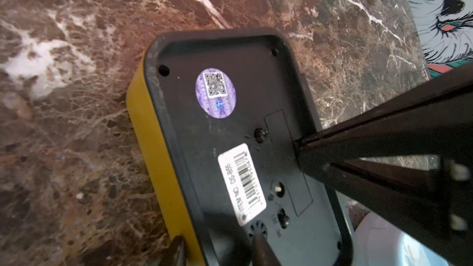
### I'm teleoperating. How do I nudge the gripper in its own frame to get to the closed battery cover at <287, 164> in inches?
right 1.6 inches, up 0.6 inches and forward 1.4 inches

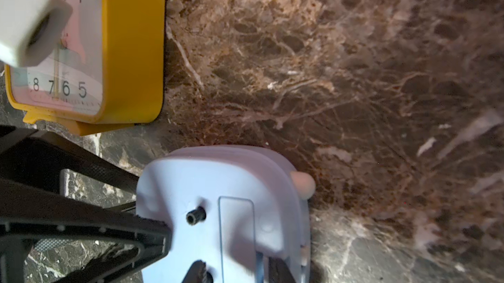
### I'm teleoperating. How do I nudge the gripper in its own frame to get to the yellow clock at <127, 30> in inches?
left 2.6 inches, up 3.1 inches and forward 3.4 inches

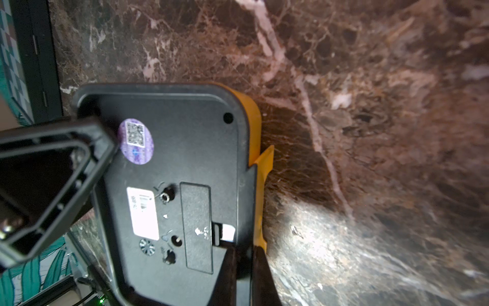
### I'm teleoperating. How do I nudge the gripper in its own frame to get to the closed battery cover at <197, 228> in inches?
left 1.1 inches, up 0.3 inches and forward 0.4 inches

